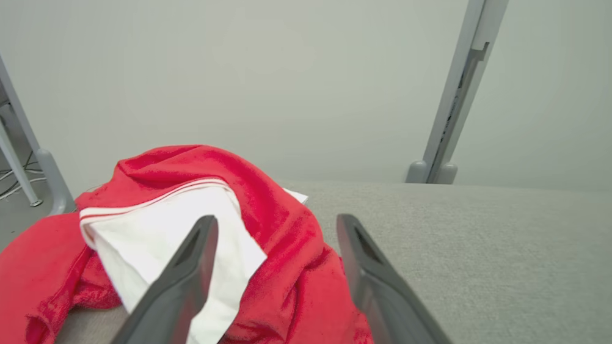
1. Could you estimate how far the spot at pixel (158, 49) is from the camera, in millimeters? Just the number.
623
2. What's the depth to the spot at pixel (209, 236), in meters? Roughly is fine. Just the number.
0.09
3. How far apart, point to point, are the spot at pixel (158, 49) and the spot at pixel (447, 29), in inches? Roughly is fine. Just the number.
23
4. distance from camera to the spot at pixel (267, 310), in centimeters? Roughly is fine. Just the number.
18
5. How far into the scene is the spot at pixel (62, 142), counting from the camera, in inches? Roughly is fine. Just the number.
29
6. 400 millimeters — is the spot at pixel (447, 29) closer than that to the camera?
no
